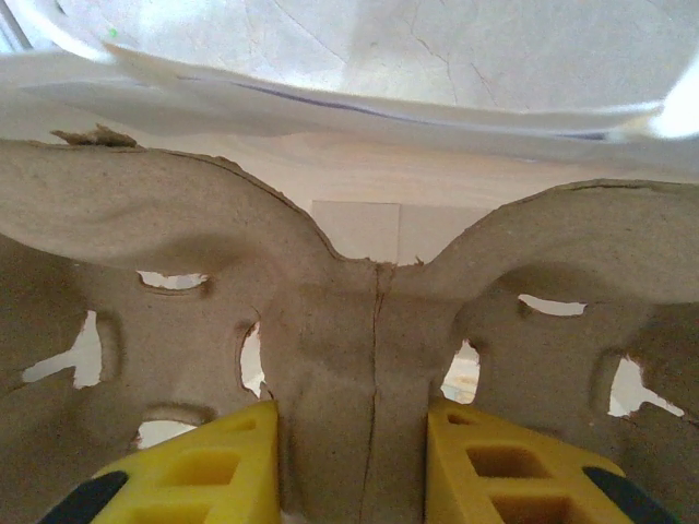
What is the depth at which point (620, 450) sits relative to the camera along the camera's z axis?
0.112 metres

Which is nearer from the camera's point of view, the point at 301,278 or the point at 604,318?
the point at 301,278

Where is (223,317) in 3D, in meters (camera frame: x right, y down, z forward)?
(-0.033, 0.014, 0.115)

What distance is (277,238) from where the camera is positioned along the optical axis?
76mm

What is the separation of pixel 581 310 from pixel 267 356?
76 millimetres

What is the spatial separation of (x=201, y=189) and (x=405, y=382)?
2.00 inches

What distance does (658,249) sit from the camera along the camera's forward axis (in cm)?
7.5

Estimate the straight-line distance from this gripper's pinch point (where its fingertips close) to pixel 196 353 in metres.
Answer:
0.051

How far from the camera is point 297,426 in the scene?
82 millimetres

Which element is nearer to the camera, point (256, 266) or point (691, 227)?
point (691, 227)

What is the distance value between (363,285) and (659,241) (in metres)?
0.052

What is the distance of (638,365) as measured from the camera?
10.8 centimetres

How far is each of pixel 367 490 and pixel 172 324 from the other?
0.225 feet

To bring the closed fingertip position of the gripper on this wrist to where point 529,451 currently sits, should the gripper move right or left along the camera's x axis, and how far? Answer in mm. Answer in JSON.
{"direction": "right", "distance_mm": 28}

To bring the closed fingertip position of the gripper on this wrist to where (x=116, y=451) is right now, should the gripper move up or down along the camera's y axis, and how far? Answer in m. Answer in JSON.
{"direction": "down", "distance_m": 0.019}

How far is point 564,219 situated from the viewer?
0.074 m

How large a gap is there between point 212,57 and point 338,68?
108 millimetres

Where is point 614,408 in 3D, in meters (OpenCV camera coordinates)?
(0.072, 0.039, 0.113)

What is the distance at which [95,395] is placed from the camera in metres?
0.121

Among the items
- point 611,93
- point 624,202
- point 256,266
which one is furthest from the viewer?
point 611,93

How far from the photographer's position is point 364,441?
0.264 ft

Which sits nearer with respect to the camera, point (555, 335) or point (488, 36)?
point (555, 335)

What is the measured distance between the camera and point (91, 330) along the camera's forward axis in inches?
4.69

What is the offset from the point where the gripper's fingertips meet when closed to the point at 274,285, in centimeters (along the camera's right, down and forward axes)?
(-1.7, -3.0, 0.4)

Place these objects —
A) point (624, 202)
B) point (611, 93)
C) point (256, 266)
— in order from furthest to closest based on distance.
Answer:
point (611, 93), point (256, 266), point (624, 202)

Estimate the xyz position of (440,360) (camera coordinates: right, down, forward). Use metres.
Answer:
(0.019, 0.019, 0.083)

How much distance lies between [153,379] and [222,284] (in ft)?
0.123
